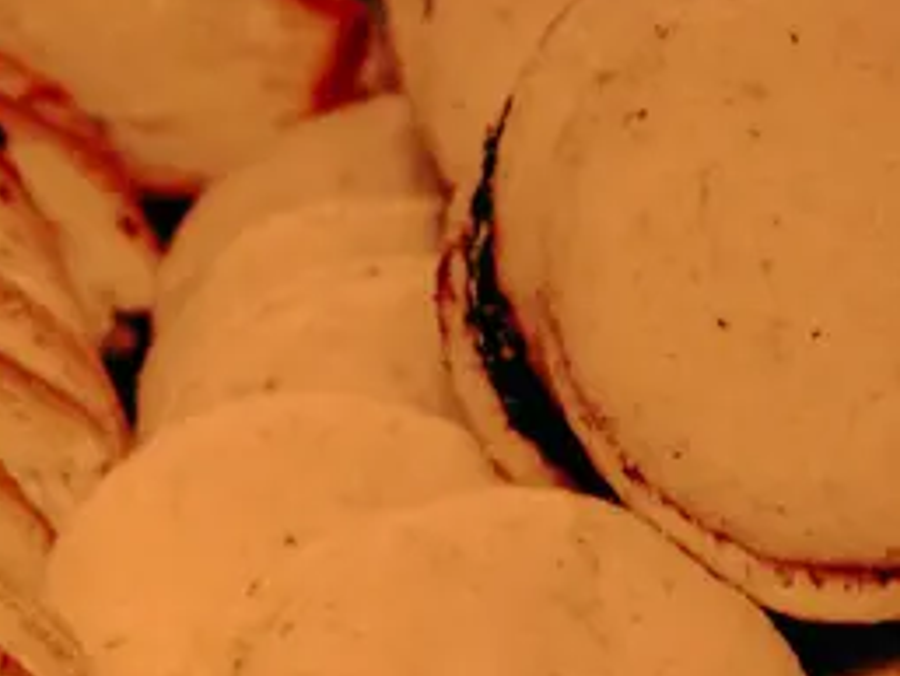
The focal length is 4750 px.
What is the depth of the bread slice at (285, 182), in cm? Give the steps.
Edges: (158, 276), (428, 155)
True span ≈ 4.4 cm
Span in the image = √((428 − 158)² + (276 − 155)²) = 296 px
Distance = focal length × true span / span in the image = 4750 × 4.4 / 296 = 70.6 cm
